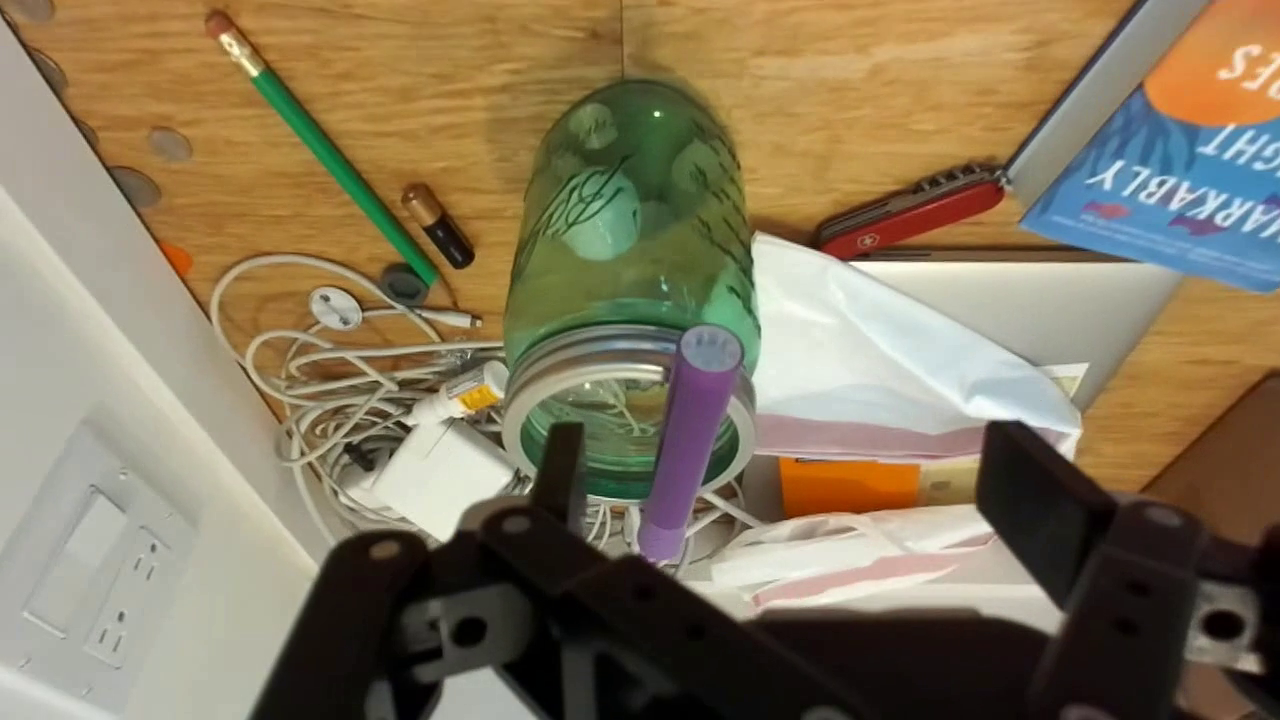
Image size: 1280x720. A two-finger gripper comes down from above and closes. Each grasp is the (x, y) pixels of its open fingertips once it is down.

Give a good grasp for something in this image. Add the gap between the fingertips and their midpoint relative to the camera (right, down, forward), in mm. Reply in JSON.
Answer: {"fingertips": [[414, 233], [468, 212]], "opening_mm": 34, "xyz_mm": [-106, -75, 383]}

